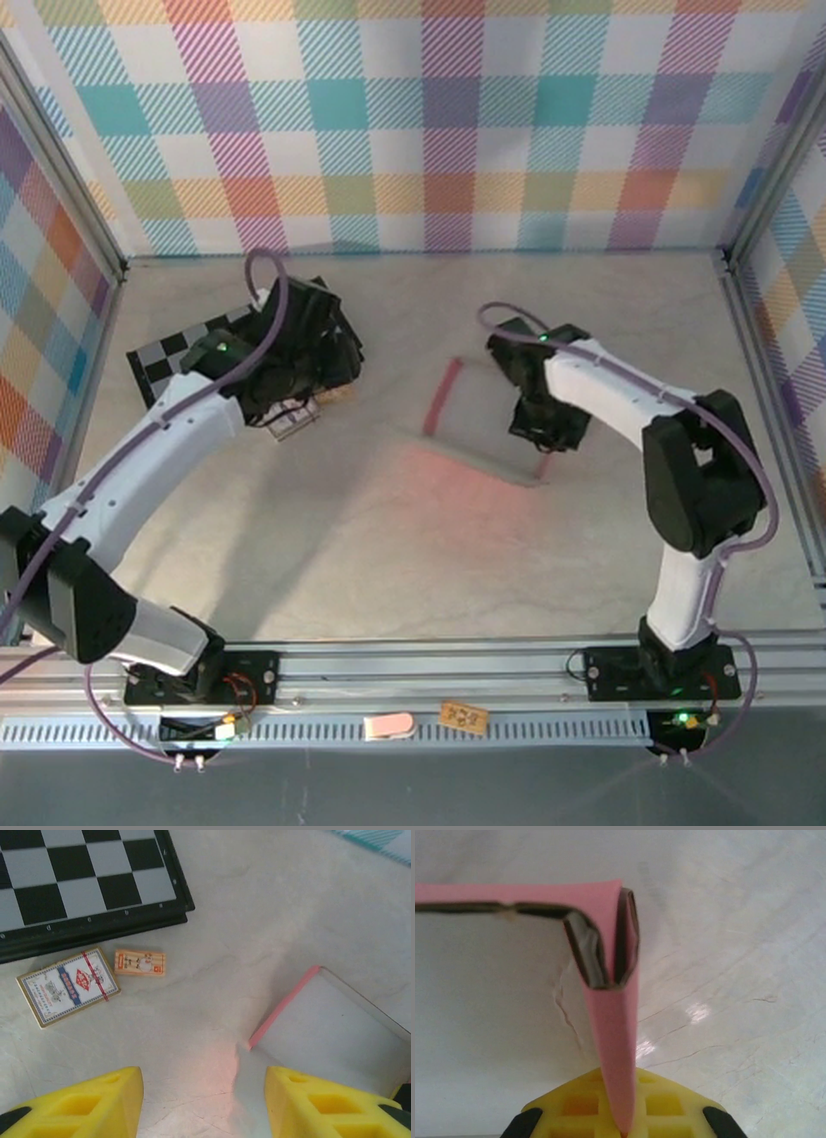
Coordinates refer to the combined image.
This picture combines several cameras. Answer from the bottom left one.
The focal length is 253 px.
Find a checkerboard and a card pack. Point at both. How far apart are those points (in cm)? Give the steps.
Checkerboard: pixel (83, 881), depth ~ 26.8 cm
Card pack: pixel (67, 985), depth ~ 26.7 cm
Difference across the image ~ 11.3 cm
Depth difference = 26.8 - 26.7 = 0.1 cm
Straight-line distance = sqrt(difference across the image**2 + depth difference**2) = sqrt(11.3**2 + 0.1**2) = 11.3 cm
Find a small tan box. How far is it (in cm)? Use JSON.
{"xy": [140, 962], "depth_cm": 29.8}
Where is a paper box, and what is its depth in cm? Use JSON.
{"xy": [327, 1022], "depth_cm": 38.2}
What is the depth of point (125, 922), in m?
0.277
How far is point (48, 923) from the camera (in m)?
0.251
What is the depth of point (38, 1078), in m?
0.262
